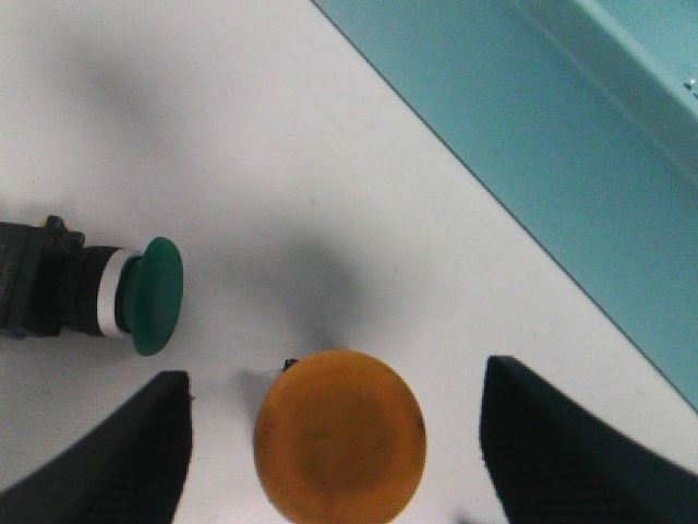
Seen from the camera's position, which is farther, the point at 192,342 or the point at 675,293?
the point at 192,342

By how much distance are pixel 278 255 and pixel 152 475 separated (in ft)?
0.41

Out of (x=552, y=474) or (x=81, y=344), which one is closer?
(x=552, y=474)

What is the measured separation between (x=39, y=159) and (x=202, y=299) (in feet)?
0.27

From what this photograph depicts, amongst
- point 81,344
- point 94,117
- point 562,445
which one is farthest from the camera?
point 94,117

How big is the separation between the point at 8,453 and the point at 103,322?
6.2 centimetres

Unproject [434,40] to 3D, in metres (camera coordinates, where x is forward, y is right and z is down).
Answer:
(0.180, 0.028, -0.066)

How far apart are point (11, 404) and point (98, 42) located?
0.469ft

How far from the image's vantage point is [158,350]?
0.18 metres

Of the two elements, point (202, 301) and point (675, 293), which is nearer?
point (675, 293)

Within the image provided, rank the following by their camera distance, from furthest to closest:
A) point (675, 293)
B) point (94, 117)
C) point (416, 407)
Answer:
point (94, 117) > point (675, 293) > point (416, 407)

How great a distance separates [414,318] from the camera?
0.688ft

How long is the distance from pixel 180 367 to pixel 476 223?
0.13 meters

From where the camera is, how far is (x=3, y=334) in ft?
0.57

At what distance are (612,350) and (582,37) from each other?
13.7 cm

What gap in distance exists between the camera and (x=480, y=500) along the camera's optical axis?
196 mm

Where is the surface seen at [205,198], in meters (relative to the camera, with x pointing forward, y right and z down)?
(0.211, -0.057, -0.016)

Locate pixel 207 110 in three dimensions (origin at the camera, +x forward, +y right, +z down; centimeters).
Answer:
(22.1, -5.8, -5.2)

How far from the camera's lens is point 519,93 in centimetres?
16.2

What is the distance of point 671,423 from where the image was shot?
21.1 centimetres

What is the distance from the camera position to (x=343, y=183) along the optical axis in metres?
0.22

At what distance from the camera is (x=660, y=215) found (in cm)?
14.8

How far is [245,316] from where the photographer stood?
0.20m
